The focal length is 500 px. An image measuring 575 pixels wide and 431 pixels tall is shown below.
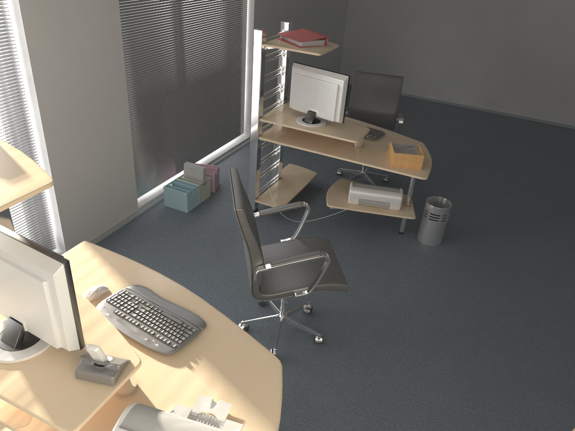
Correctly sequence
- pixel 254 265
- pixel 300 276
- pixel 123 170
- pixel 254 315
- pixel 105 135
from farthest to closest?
1. pixel 123 170
2. pixel 105 135
3. pixel 254 315
4. pixel 300 276
5. pixel 254 265

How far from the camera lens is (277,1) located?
220 inches

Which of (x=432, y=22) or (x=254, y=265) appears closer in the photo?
(x=254, y=265)

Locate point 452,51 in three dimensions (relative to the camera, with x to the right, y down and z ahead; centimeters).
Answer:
(246, -244, 743)

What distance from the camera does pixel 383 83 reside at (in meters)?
4.90

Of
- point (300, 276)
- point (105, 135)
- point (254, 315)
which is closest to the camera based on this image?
point (300, 276)

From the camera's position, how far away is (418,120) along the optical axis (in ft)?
22.9

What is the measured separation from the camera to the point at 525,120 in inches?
288

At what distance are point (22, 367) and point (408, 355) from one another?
7.21 feet

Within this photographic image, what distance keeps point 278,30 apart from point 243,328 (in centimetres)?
393

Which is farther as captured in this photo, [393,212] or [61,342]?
[393,212]

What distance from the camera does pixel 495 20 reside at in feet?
23.0

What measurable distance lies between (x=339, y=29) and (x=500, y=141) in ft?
9.87

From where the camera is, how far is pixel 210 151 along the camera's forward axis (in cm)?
529

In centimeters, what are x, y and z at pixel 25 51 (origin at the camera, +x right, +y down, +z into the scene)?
(-155, -97, 294)

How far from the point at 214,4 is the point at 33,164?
3.39 meters

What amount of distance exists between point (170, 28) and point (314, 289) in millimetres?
2655

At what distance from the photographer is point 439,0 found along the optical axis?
7196mm

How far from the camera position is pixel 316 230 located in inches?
169

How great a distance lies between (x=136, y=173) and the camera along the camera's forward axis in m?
4.27

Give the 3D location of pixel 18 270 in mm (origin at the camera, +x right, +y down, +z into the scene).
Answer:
(-874, 178, 1617)

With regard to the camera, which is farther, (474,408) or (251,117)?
(251,117)

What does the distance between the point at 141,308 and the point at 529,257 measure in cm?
332
